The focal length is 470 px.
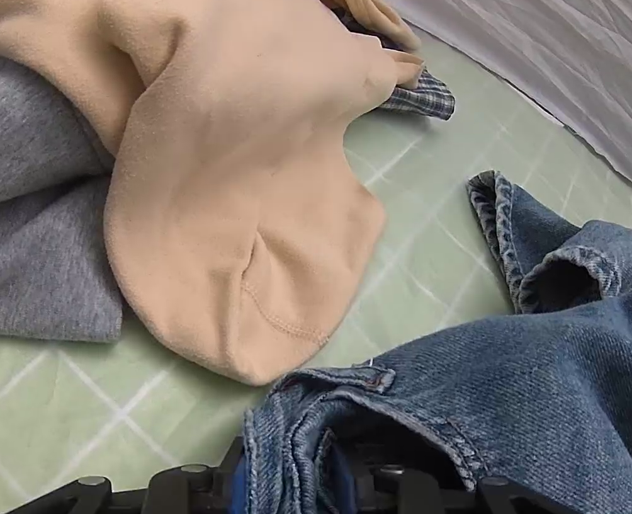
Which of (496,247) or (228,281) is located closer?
(228,281)

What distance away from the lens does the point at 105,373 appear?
15.5 centimetres

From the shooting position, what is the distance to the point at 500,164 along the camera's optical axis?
328 mm

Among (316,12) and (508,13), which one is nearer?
(316,12)

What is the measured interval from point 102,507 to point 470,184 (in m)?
0.273

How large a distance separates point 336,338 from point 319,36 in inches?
5.71

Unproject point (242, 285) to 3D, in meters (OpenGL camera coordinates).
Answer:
(-0.028, -0.011, -0.181)

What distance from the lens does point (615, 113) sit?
405 millimetres

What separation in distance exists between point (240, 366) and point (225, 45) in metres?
0.114

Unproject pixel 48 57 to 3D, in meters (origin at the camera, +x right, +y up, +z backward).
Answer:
(-0.081, 0.067, -0.123)

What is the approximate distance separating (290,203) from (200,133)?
6.6 centimetres

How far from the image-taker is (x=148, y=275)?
163mm

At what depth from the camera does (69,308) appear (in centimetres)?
15.5

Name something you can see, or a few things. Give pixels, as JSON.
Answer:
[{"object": "jeans", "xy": [576, 385]}]

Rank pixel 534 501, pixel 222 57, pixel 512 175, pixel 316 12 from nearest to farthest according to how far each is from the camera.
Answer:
pixel 534 501 < pixel 222 57 < pixel 316 12 < pixel 512 175

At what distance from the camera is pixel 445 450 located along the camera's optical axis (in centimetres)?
11.8

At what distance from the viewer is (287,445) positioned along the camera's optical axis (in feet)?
0.414

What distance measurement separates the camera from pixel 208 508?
0.272ft
